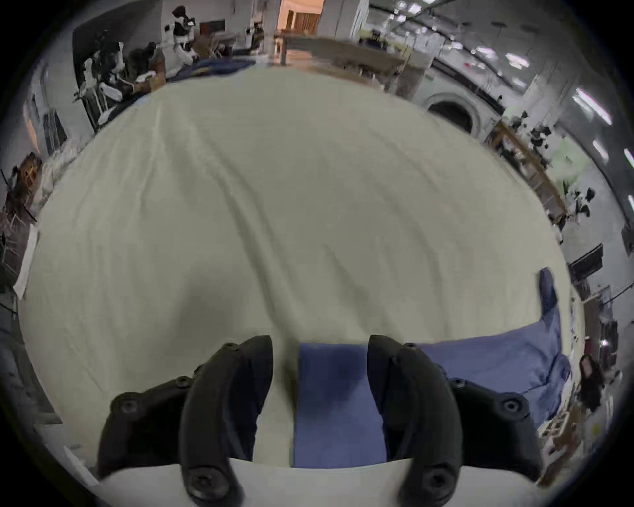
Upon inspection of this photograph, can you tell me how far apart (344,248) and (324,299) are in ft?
0.160

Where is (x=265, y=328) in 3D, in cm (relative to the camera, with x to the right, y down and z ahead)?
(-3.6, 5.2, 12.2)

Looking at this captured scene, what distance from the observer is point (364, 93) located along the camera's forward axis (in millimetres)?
409

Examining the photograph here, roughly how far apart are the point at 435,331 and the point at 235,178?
0.246 m

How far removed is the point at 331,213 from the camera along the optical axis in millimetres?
174

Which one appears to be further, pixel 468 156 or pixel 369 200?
pixel 468 156

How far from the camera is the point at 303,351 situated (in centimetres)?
11.3

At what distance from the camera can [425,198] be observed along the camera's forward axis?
0.708 feet

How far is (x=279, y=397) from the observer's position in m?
0.103

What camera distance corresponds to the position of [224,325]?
117 mm

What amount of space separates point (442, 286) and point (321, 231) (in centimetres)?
13.4

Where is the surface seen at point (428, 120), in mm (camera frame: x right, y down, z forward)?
(346, -415, 420)

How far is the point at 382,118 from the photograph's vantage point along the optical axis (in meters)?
0.320

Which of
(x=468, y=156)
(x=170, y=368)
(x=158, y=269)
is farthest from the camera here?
(x=468, y=156)

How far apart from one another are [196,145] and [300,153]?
14.2 centimetres

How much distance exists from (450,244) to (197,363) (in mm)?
275

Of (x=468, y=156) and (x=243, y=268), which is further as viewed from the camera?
(x=468, y=156)

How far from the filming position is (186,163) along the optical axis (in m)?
0.172

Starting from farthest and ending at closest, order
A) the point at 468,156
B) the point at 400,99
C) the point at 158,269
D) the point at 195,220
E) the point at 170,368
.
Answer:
the point at 400,99, the point at 468,156, the point at 195,220, the point at 158,269, the point at 170,368

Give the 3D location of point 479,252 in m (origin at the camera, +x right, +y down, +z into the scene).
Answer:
(0.225, -0.002, 0.197)

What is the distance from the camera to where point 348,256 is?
158mm

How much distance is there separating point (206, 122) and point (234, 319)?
0.296 metres

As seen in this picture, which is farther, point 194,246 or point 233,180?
point 233,180
